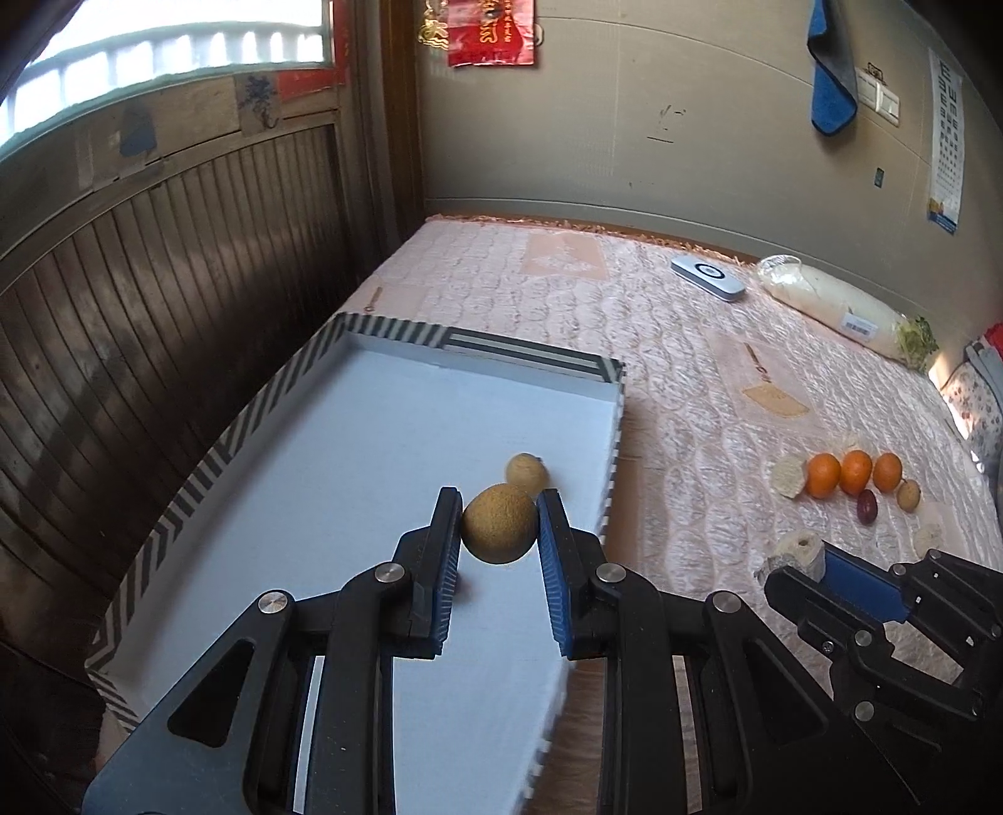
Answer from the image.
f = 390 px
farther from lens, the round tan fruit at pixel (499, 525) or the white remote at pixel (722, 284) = the white remote
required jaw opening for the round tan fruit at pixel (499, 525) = 2.4 cm
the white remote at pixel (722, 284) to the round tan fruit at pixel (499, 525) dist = 43.3 cm
